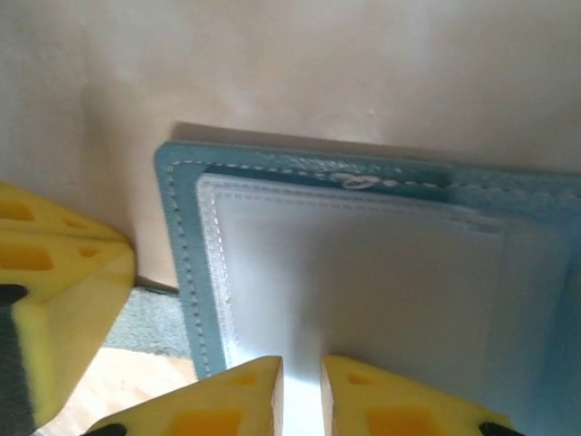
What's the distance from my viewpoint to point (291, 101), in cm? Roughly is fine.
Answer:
Roughly 7 cm from the viewpoint.
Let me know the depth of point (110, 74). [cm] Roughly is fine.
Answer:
Estimated at 9 cm.
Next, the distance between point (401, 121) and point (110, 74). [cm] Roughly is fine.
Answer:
They're about 6 cm apart.
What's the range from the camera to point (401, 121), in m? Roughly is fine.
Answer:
The camera is 0.07 m from point (401, 121).
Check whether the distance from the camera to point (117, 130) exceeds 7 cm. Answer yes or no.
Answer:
Yes.
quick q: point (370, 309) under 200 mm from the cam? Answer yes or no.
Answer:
Yes.
